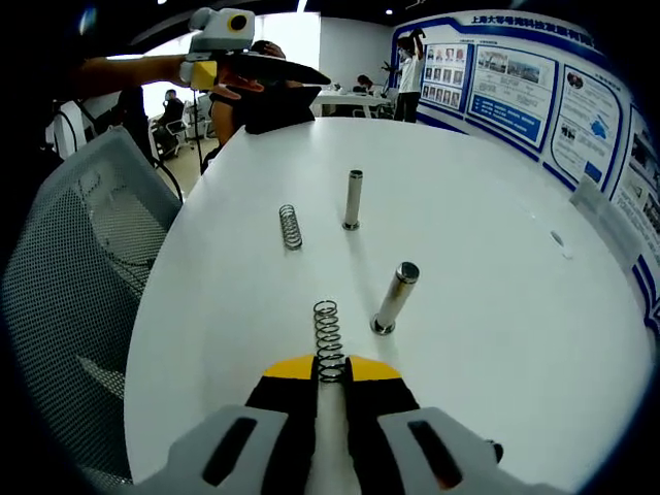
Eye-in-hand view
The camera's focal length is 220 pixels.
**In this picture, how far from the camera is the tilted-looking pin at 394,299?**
Approximately 109 millimetres.

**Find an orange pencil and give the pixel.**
I can't see the orange pencil here.

